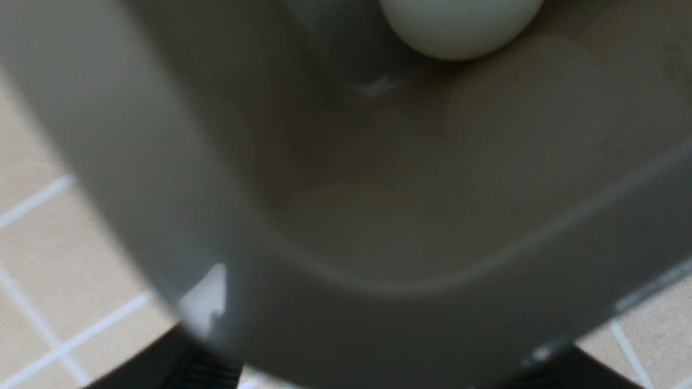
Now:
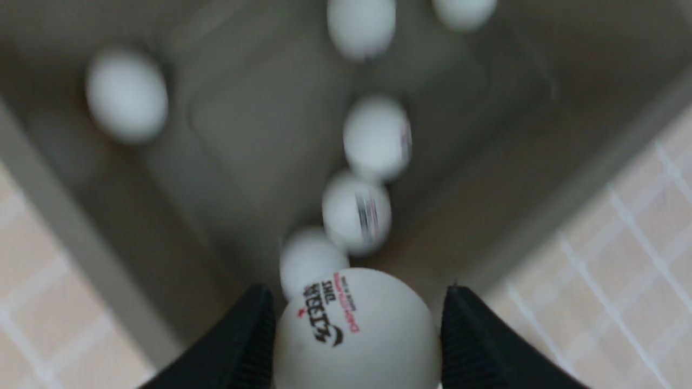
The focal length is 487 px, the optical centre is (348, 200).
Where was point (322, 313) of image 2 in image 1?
moved
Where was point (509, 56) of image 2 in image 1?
out of view
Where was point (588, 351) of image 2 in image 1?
out of view
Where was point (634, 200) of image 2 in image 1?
out of view
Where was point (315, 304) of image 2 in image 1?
moved
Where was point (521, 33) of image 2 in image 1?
out of view
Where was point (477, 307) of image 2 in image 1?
on the gripper
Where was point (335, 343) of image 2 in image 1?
moved
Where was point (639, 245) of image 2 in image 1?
out of view
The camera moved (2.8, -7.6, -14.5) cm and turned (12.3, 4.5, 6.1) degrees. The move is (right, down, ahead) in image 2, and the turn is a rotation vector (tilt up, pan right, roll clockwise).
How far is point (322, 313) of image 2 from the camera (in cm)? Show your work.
In image 1: it moved, so can't triangulate
Estimated depth: about 9.8 cm
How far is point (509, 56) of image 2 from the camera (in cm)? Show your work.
In image 1: out of view, so can't triangulate
Estimated depth: about 32.9 cm
